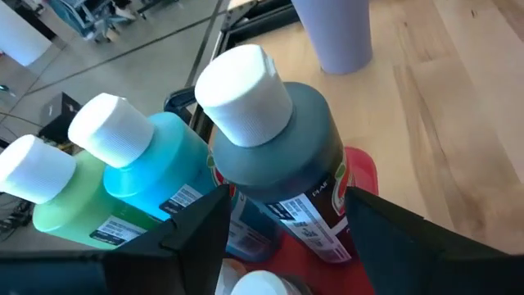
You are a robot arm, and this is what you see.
Q: What is the fingertip distance to the upright dark-green white-capped bottle seen at (x=282, y=160)? Reply in plain English.
A: From the fingertips, the distance to the upright dark-green white-capped bottle seen at (x=282, y=160) comes to 0.025 m.
